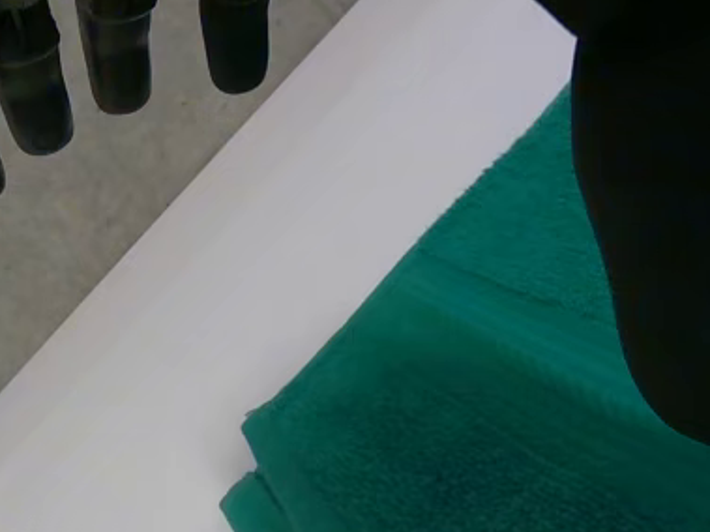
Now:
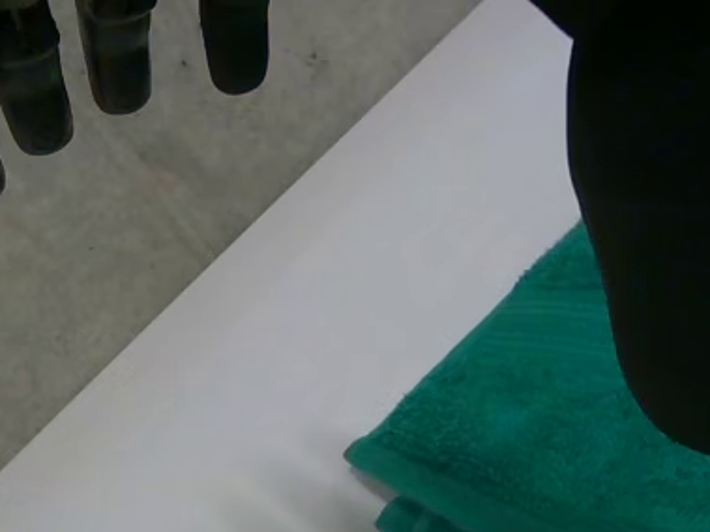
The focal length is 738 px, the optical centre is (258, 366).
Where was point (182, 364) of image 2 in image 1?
[328, 108]
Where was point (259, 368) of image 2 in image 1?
[428, 86]
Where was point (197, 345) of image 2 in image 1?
[343, 90]
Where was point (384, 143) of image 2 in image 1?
out of view
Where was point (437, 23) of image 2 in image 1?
out of view
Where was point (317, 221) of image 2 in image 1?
out of view
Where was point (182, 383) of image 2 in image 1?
[332, 124]
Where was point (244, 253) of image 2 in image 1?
out of view
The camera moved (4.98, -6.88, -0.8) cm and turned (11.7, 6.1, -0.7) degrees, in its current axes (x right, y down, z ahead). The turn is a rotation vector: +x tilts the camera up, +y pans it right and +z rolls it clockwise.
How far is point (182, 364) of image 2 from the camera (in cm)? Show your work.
Same point in image 1: (328, 108)
Lens distortion: small
With the camera's turn undone = (328, 108) rotated by (-11.7, -6.1, 0.7) degrees = (250, 269)
Shift in y = 269 - 364 = -95 px
Pixels from centre = 269 - 366 = -97 px
Depth = (focal length × move down - pixels from centre × move ahead) / shift = (738 × (-6.88) - (-97) × (-0.8)) / (-95) = (-5077.44 - 77.6) / (-95) = -5155.04 / (-95) = 54.3 cm
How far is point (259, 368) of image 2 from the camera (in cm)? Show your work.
Same point in image 1: (428, 86)
Lens distortion: small
With the camera's turn undone = (428, 86) rotated by (-11.7, -6.1, 0.7) degrees = (342, 253)
Shift in y = 253 - 368 = -115 px
Pixels from centre = 253 - 366 = -113 px
Depth = (focal length × move down - pixels from centre × move ahead) / shift = (738 × (-6.88) - (-113) × (-0.8)) / (-115) = (-5077.44 - 90.4) / (-115) = -5167.84 / (-115) = 44.9 cm
